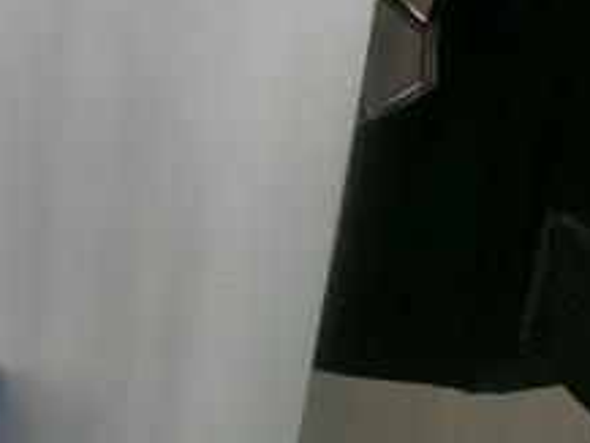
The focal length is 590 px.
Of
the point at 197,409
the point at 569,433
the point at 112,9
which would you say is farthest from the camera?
the point at 569,433

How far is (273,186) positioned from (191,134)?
0.132 ft

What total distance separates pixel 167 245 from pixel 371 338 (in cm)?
18.7

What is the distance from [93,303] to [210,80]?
0.11 meters

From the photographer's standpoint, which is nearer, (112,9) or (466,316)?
(112,9)

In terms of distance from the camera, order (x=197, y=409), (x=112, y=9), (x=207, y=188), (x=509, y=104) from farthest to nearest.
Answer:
(x=509, y=104), (x=197, y=409), (x=207, y=188), (x=112, y=9)

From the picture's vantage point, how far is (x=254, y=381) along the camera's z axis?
26.5cm

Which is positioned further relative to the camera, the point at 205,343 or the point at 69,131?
the point at 205,343

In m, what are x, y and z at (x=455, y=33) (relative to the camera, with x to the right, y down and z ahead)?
(0.092, -0.111, 0.363)

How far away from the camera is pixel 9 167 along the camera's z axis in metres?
0.22

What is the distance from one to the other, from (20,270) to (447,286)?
0.25 metres

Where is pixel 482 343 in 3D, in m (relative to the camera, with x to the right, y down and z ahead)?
(0.112, 0.074, 0.395)

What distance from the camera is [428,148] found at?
366mm

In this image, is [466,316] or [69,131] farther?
[466,316]

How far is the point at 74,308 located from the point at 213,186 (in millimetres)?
79

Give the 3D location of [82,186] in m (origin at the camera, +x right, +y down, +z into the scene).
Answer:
(-0.087, -0.014, 0.230)

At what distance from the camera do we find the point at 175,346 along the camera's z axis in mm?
254

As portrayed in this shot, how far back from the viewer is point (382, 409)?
979mm

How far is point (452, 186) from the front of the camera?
36.9 centimetres

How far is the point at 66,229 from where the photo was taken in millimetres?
233

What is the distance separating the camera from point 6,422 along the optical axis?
0.24 m

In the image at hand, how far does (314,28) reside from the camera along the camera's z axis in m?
0.24

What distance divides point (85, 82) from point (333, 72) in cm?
10.0
